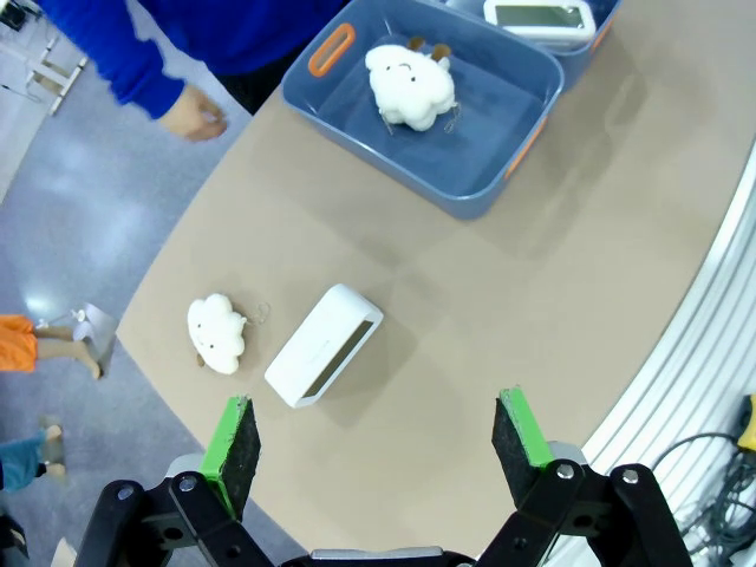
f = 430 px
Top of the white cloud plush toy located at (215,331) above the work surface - 4.2 cm
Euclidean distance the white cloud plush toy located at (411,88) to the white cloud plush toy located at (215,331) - 35.9 cm
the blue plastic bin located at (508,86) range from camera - 46.8 cm
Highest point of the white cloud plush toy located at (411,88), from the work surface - 9.6 cm
